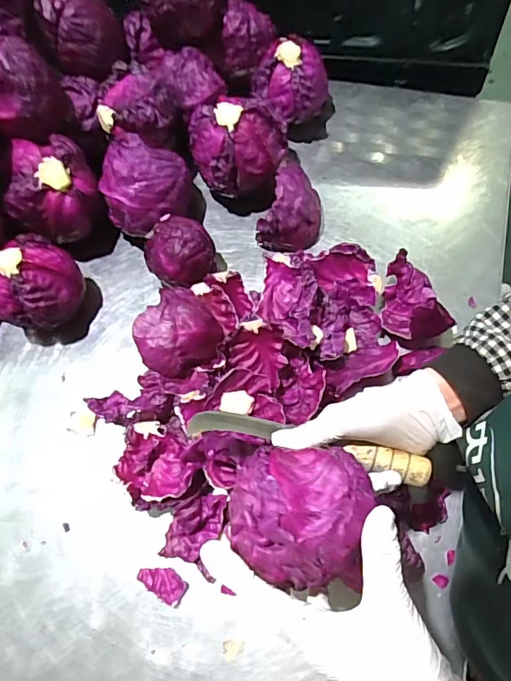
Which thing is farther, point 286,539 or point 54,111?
point 54,111

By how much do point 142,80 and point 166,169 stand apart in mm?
106

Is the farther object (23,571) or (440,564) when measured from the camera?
(23,571)

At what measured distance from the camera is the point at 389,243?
2.035 feet

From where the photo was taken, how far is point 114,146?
60.1 cm

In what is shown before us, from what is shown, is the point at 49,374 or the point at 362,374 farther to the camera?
the point at 49,374

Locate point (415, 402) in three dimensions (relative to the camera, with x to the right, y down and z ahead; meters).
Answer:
(0.126, 0.050, 0.347)

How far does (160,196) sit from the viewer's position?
594mm

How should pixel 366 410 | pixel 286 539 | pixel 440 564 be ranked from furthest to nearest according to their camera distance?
pixel 440 564 > pixel 366 410 > pixel 286 539

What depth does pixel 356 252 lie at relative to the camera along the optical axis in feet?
1.814

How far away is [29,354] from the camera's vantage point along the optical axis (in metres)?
0.619

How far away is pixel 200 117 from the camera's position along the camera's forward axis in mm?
603

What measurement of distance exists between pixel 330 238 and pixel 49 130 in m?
0.357

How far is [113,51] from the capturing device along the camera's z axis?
65.5cm

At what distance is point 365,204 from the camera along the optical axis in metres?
0.644

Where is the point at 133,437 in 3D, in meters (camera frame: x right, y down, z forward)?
(-0.132, 0.111, 0.523)

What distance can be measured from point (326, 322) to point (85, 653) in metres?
0.446

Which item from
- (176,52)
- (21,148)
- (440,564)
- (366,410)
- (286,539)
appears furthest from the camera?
(176,52)

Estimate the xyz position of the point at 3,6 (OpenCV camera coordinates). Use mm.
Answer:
(-265, -353, 591)

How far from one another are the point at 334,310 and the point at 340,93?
1.161 ft

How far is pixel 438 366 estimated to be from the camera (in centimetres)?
36.2

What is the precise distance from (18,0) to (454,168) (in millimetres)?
551

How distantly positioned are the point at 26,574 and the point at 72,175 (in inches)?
17.79
